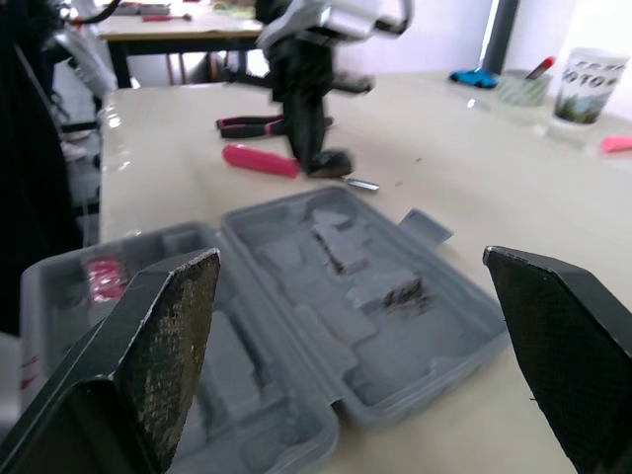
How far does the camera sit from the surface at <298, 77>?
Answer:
About 11.5 in.
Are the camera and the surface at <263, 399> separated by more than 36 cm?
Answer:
no
